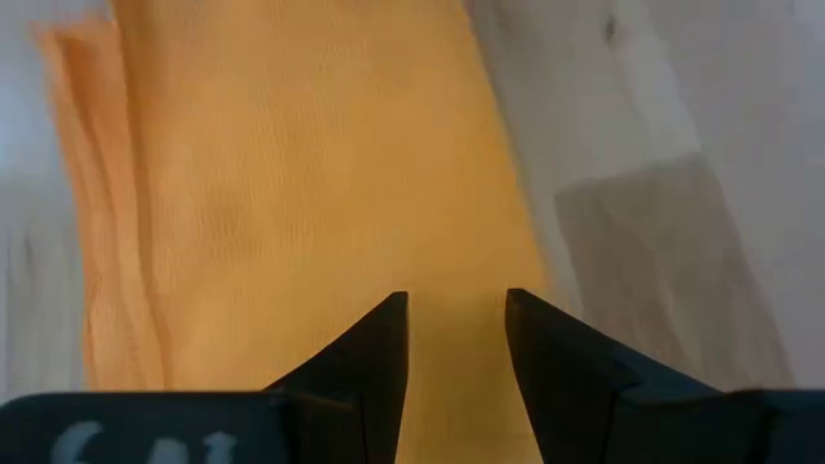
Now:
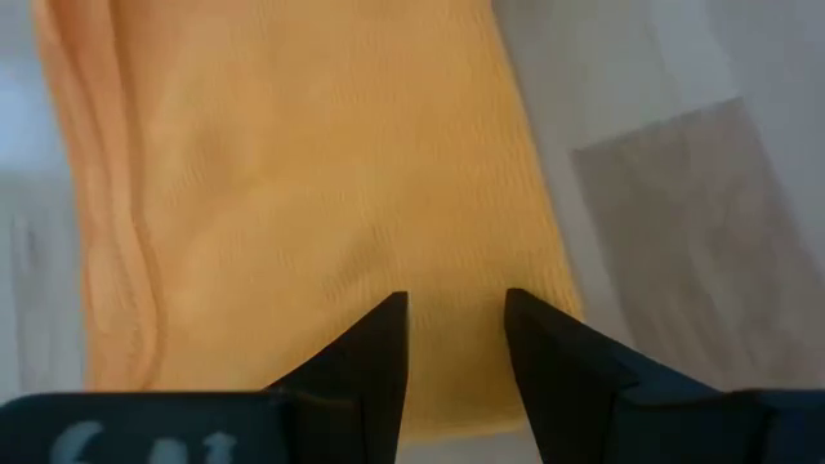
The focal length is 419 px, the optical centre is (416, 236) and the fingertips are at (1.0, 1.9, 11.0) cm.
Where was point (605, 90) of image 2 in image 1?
[585, 140]
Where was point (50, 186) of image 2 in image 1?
[49, 195]
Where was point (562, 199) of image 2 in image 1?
[544, 236]
